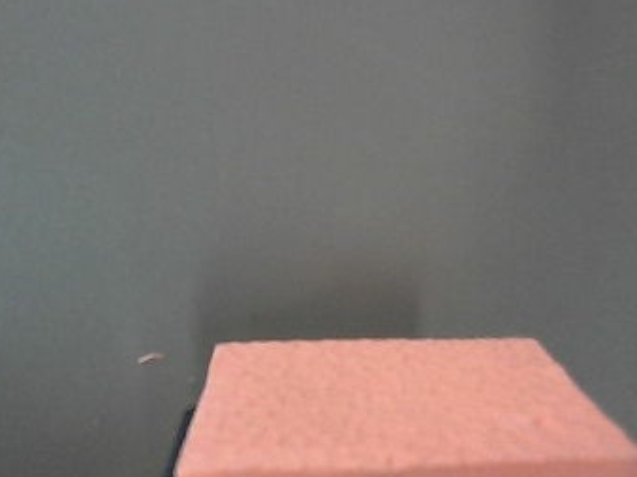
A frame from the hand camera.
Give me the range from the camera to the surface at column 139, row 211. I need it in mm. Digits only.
174
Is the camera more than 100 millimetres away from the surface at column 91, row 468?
Yes
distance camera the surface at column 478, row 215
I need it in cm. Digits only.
17.7
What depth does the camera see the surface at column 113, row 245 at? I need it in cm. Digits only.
17.4
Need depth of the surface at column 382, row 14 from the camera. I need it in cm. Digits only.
17.2
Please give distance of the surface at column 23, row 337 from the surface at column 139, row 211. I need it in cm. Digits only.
3.4
